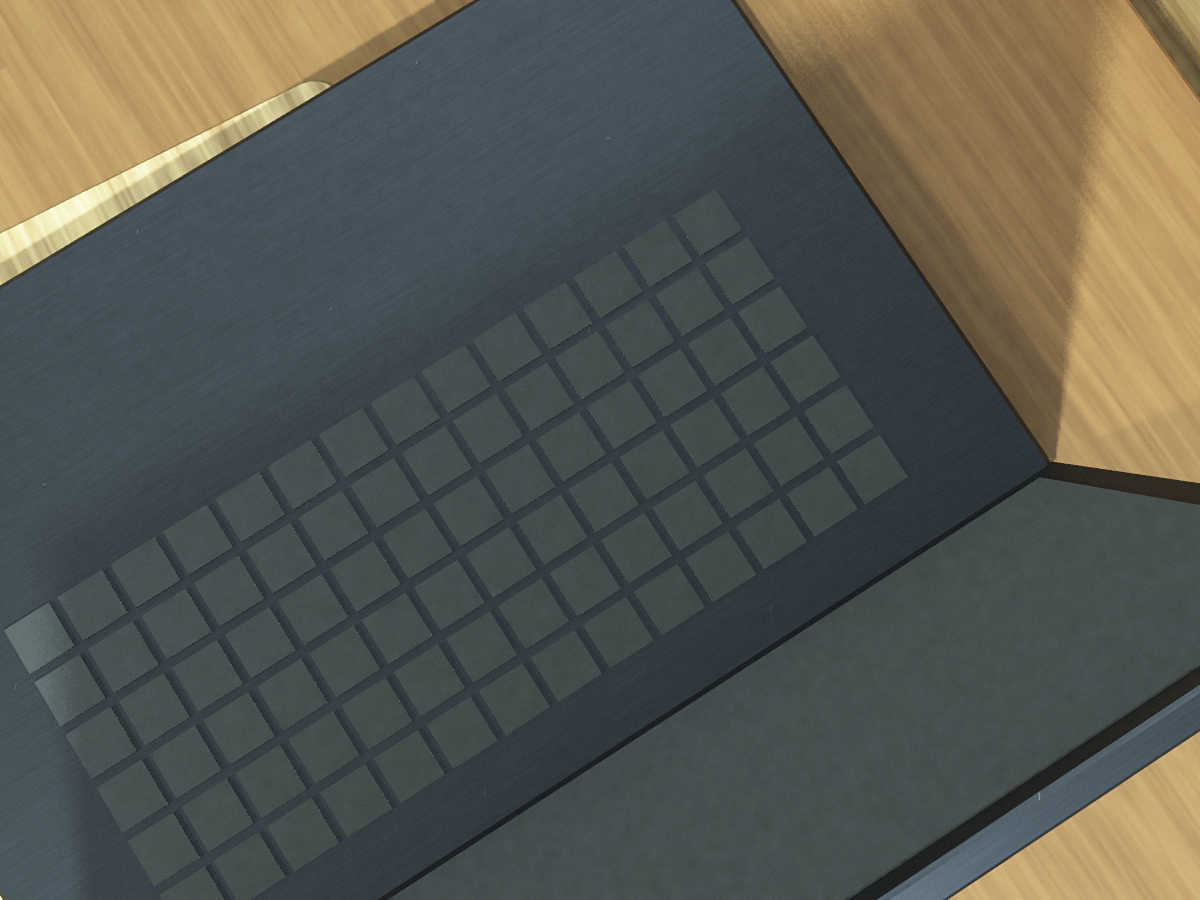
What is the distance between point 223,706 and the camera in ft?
1.847

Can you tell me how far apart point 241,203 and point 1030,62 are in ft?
0.868

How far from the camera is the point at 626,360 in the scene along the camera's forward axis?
58.0 centimetres

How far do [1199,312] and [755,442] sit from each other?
0.154 meters

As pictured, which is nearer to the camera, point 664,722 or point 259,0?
point 664,722

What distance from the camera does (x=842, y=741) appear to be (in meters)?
0.447

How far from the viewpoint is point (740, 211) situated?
588mm

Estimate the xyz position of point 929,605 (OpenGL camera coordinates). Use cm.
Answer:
(9.2, -4.3, -50.9)

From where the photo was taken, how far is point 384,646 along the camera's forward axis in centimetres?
56.5

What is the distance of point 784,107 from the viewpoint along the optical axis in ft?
1.946

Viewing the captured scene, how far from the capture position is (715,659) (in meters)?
0.565

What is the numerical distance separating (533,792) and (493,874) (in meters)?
0.053

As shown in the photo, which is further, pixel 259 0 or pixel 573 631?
pixel 259 0

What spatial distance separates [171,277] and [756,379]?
0.190m

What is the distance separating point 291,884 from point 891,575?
20.6 cm

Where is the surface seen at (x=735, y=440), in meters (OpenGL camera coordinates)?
(0.043, 0.003, -0.575)

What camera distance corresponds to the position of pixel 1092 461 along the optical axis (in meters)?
0.588

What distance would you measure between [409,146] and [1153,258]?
0.807 feet

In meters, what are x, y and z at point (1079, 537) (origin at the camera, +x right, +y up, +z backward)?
(0.128, -0.023, -0.489)

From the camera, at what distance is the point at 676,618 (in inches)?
22.30
